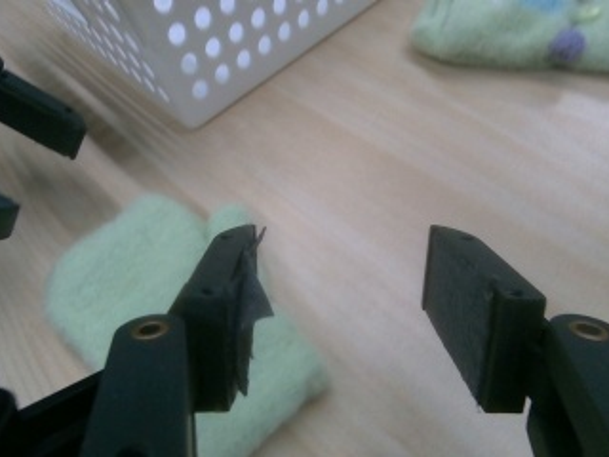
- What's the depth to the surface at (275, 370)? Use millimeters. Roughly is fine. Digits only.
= 141
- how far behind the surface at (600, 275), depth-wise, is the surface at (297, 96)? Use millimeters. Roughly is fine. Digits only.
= 85
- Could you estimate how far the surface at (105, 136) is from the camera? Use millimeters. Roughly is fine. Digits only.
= 242
